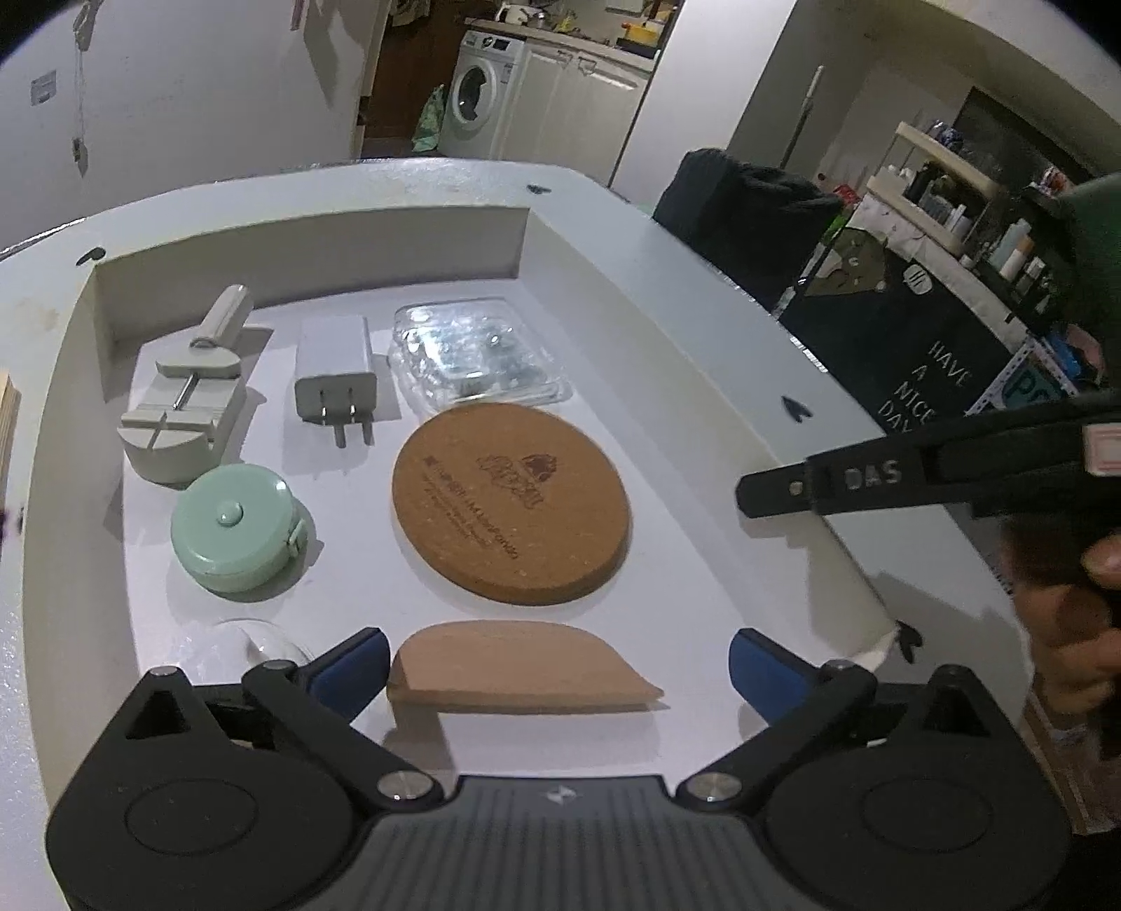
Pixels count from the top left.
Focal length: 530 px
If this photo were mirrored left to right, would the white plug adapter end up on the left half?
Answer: No.
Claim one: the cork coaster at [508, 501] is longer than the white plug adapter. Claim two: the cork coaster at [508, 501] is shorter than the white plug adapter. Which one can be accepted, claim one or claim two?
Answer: Claim one.
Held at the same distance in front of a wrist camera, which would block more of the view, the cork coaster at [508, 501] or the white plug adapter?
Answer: The cork coaster.
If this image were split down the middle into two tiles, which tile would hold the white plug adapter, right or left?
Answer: Left.
